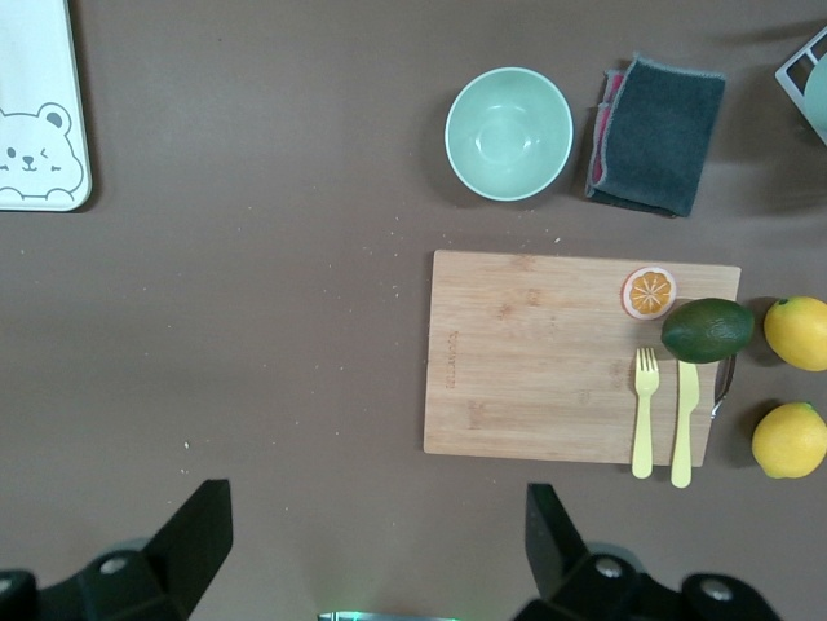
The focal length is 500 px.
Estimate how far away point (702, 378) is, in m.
0.56
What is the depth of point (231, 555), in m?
0.65
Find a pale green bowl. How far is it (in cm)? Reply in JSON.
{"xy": [509, 130], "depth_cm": 50.2}
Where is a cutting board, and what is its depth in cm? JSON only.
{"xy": [533, 339], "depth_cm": 55.2}
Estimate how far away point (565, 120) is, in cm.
46.2
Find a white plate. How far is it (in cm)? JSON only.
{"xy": [44, 154], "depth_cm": 53.7}
